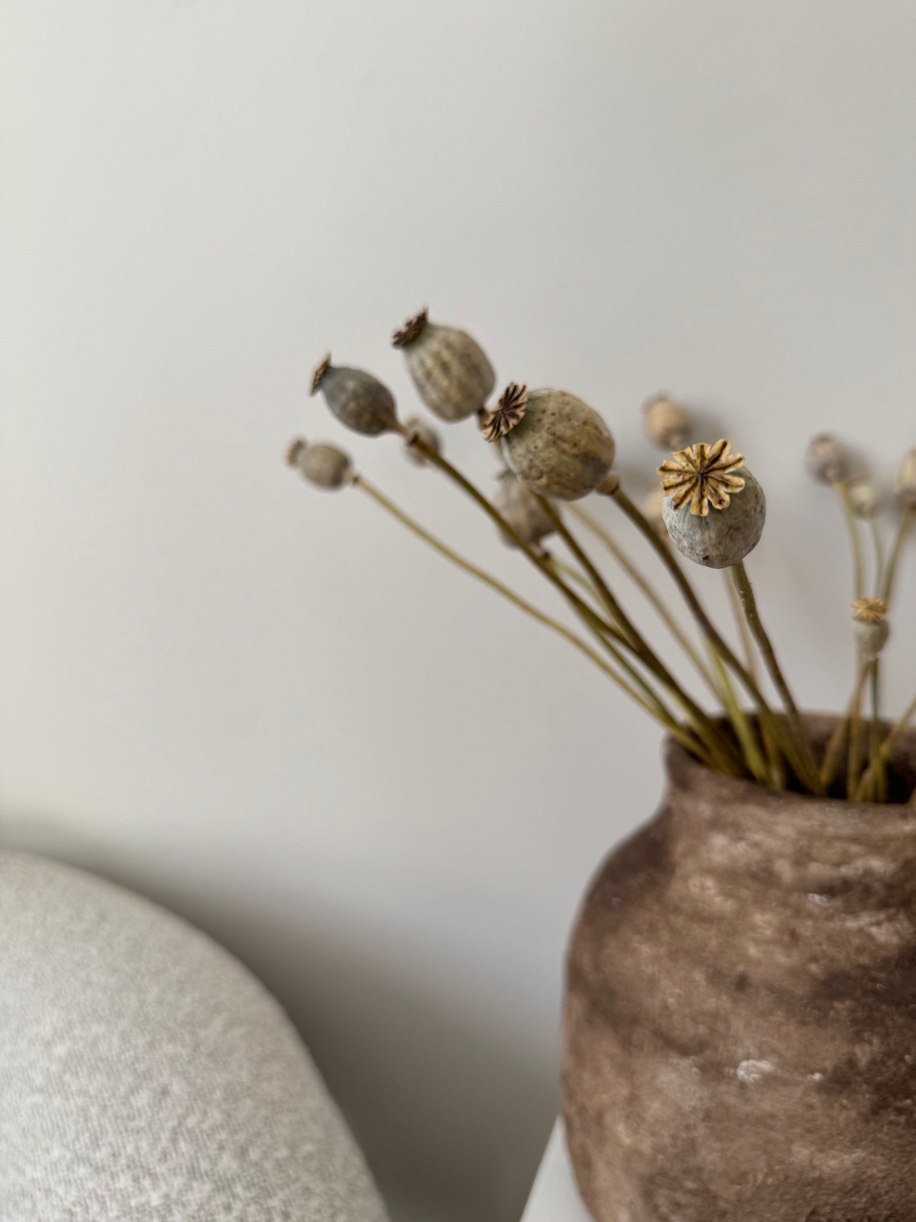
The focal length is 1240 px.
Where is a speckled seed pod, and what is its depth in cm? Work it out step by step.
Location: (712, 505)
Edge pixels: (694, 445), (729, 566)
Span in the image = √((729 - 694)² + (566 - 445)²) = 126 px
True span ≈ 3.3 cm
Depth = focal length × true span / span in the image = 1240 × 3.3 / 126 = 32.5 cm
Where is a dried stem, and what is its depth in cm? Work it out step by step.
Location: (524, 607)
Edge pixels: (353, 478), (702, 752)
Span in the image = √((702 - 353)² + (752 - 478)²) = 444 px
True span ≈ 17.3 cm
Depth = focal length × true span / span in the image = 1240 × 17.3 / 444 = 48.3 cm
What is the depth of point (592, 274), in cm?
54.6
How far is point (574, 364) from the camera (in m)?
0.559
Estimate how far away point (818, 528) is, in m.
0.552
